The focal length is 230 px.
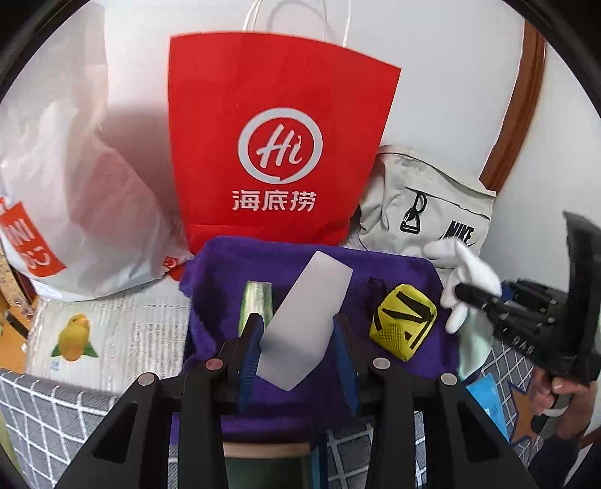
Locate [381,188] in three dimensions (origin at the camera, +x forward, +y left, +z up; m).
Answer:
(0.317, -0.127, 0.108)

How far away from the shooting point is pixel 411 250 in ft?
1.081

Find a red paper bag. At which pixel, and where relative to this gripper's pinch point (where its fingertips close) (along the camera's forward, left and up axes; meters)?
(282, 150), offset (0.083, 0.014, 0.146)

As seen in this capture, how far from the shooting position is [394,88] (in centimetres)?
17.7

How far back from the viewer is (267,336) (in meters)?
0.113

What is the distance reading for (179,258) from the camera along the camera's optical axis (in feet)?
0.924

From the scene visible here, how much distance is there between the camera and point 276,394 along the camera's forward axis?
19.2 cm

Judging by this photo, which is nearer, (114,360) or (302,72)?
(302,72)

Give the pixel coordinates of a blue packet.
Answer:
[485, 394]

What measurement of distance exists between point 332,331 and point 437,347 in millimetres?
228

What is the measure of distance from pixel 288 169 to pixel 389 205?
6.77 inches

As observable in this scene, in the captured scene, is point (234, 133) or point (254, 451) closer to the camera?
point (254, 451)

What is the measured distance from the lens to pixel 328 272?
14.6 cm

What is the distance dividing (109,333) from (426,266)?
1.476 ft

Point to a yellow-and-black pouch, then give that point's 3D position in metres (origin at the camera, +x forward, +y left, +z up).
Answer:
(403,325), at (0.255, -0.132, -0.079)

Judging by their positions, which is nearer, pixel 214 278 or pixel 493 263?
pixel 214 278

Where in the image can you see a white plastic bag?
[75, 180]

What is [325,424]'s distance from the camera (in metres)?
0.179

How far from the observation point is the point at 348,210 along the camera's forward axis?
292 mm

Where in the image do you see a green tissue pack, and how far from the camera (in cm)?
(255, 304), 19.8 cm

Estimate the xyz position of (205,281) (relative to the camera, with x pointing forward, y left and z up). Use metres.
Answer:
(0.239, 0.100, -0.022)

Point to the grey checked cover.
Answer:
(45, 421)

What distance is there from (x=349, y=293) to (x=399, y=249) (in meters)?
0.112
